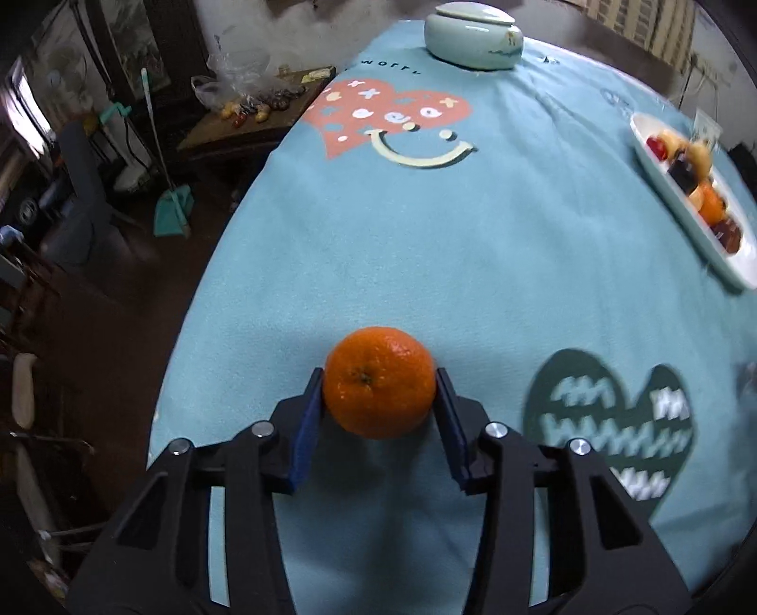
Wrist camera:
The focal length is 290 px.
| the orange @ (x=379, y=376)_width | 4.1 cm. |
| the orange @ (x=379, y=376) camera depth | 9.6 cm. |
